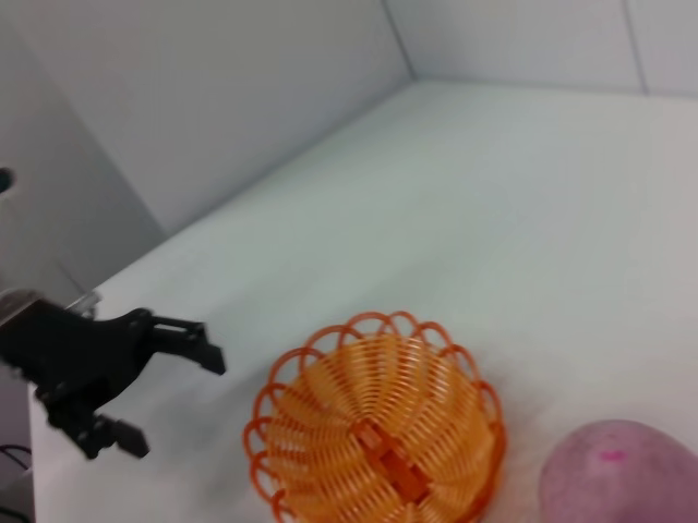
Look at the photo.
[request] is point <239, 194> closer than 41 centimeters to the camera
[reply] no
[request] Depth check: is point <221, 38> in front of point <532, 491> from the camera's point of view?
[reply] no
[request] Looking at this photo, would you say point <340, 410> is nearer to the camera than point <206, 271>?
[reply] yes
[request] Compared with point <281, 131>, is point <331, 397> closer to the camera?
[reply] yes
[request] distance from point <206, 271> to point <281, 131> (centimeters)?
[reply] It comes to 26.1 centimeters.
